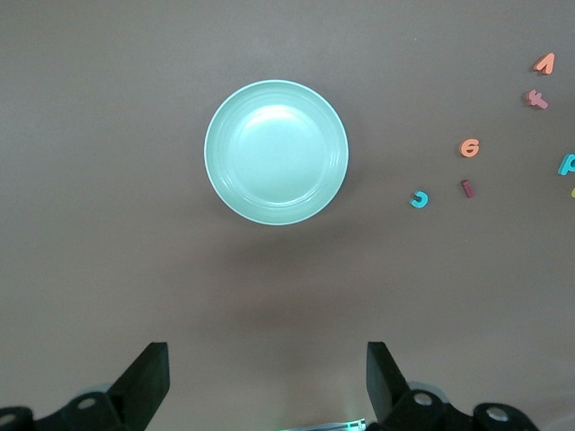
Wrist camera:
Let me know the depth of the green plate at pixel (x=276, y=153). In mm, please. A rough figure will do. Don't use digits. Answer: four hundred ninety-six millimetres
